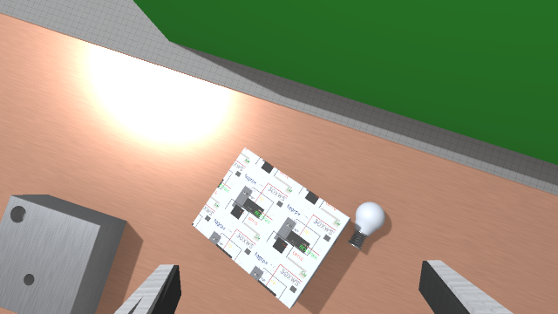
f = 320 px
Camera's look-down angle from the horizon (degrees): 83
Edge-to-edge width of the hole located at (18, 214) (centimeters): 1.8
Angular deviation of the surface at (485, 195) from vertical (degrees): 90
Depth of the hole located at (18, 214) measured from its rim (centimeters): 1.1
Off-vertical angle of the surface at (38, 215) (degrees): 90
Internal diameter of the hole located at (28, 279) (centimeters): 1.2
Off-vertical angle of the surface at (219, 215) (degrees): 76
